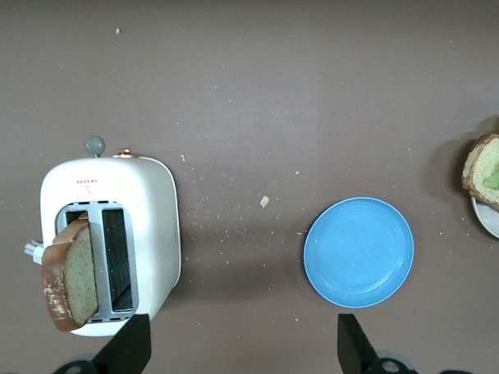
Query: After spinning the image half a turn, is the toaster on the left-hand side?
Result: no
Query: Hit the toaster sideways toward the nearest side edge of the frame. Which way is that, left or right?
Result: left
